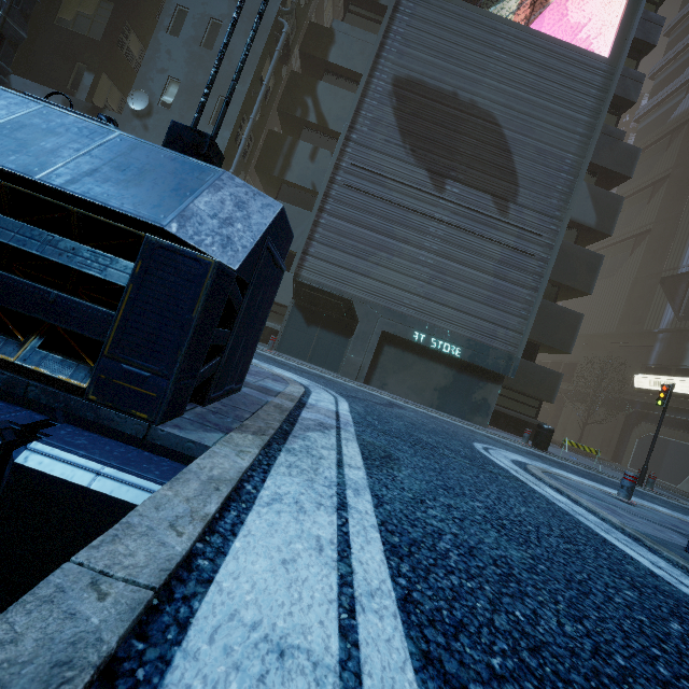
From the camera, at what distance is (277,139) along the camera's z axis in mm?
16078

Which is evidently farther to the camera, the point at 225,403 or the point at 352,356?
the point at 352,356

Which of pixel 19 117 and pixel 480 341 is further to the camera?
pixel 480 341

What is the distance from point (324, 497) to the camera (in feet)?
6.96

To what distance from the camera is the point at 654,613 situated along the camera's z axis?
86.4 inches

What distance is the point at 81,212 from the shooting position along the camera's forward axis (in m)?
2.27

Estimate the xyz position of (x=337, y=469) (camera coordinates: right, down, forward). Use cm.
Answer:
(-5, 99, 271)

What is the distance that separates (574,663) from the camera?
55.9 inches

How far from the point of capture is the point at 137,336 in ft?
7.47

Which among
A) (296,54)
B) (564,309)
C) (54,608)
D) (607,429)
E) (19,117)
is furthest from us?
(607,429)

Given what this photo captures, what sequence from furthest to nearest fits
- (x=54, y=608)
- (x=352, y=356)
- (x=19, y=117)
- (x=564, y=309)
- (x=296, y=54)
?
(x=296, y=54) > (x=564, y=309) > (x=352, y=356) > (x=19, y=117) > (x=54, y=608)

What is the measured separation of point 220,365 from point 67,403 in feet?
3.64

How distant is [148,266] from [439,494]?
9.57 ft

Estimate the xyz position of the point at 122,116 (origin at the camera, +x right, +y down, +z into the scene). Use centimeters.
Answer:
(-930, -952, 1441)

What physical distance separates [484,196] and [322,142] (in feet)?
27.4

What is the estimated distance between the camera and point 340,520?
1.91 metres

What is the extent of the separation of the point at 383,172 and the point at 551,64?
311 inches

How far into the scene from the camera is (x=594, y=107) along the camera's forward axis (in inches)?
530

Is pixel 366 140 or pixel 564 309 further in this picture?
pixel 564 309

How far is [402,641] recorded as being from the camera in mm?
1205

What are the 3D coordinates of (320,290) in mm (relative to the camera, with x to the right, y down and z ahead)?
(-925, -2076, 13156)

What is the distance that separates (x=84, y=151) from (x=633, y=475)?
9852 millimetres

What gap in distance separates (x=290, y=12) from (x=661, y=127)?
45.5m
